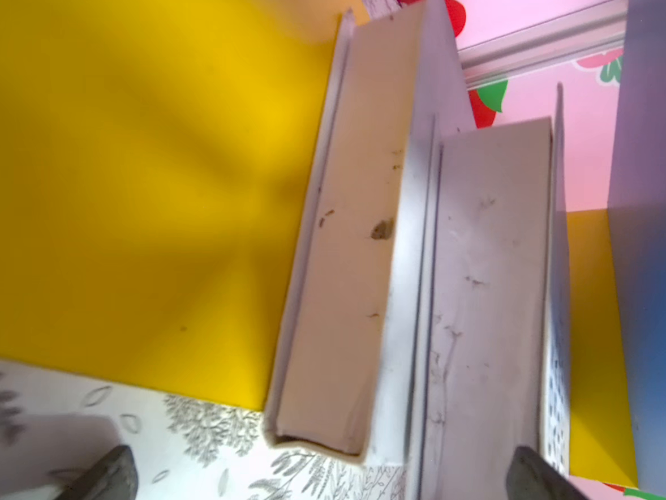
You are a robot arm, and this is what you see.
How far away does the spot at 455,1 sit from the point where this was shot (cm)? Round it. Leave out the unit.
36
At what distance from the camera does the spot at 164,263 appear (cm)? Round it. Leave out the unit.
10
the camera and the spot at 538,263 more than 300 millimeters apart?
No
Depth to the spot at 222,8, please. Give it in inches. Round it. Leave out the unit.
5
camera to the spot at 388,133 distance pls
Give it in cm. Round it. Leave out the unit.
14
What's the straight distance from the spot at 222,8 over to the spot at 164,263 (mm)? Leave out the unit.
77
